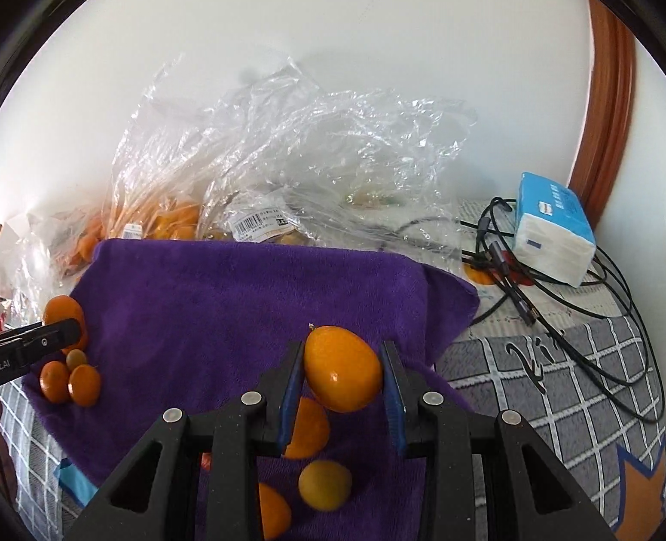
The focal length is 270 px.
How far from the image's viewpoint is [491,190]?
0.314 metres

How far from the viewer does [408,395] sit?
7.8 cm

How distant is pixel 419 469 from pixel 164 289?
0.245 meters

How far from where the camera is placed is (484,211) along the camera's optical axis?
0.927ft

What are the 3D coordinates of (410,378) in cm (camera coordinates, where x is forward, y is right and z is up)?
(8.7, 2.8, -3.9)

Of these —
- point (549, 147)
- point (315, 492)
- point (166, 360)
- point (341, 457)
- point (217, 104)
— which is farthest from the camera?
point (549, 147)

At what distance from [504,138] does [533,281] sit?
0.663ft

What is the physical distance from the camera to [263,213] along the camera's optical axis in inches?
8.84

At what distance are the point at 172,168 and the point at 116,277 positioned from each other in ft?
0.470

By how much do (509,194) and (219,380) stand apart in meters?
0.413

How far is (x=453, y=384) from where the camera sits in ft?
0.463

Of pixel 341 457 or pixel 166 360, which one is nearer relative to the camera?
pixel 341 457

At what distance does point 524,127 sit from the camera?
24.9 centimetres

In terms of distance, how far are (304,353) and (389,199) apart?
0.633ft

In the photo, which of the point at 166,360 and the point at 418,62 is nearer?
the point at 166,360

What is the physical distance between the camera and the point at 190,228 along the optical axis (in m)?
0.259

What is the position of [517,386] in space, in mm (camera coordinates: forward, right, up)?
(132, 123, -76)

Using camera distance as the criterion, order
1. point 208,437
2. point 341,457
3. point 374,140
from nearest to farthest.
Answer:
point 208,437, point 341,457, point 374,140

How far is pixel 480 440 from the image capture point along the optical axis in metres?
0.058

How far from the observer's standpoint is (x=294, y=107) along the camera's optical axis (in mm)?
230

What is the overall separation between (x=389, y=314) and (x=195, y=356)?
0.140m

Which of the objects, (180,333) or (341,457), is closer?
(341,457)

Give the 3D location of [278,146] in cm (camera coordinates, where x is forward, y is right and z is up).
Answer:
(23.8, -5.4, 12.2)
